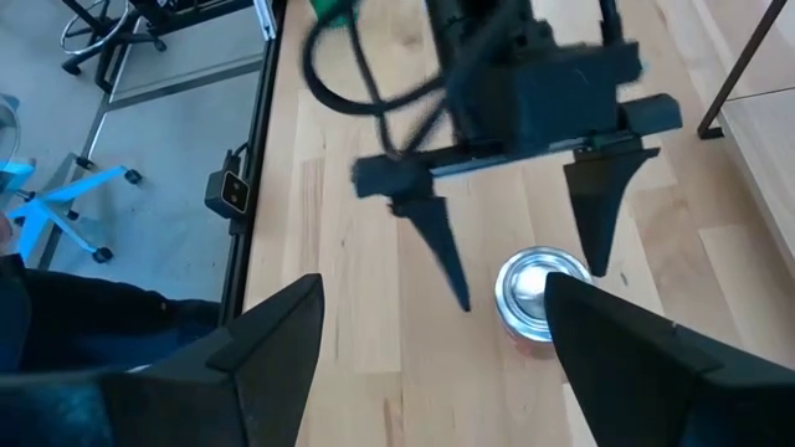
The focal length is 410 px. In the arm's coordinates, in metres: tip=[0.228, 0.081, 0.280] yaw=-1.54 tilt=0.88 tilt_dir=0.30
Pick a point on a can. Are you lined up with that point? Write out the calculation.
Can: pixel (519, 284)
Going straight down, the gripper lands at: (511, 392)
Gap right in the picture ≈ 0.021 m
Gap up in the picture ≈ 0.056 m
Picture right, in the arm's axes = (cos(yaw), sin(yaw)) = (cos(-1.54), sin(-1.54)) = (0.031, -1.000)
Picture up, in the arm's axes = (-sin(yaw), cos(yaw)) = (1.000, 0.031)
Move = gap right × picture right + gap up × picture up = 0.021 × (0.031, -1.000) + 0.056 × (1.000, 0.031) = (0.057, -0.019) m
Goal = tip + move = (0.228, 0.081) + (0.057, -0.019) = (0.285, 0.062) m
Distance to move = √(0.057² + (-0.019)²) = 0.060 m
Lined up (within 0.02 m)? 0.060 ≥ 0.02, so no
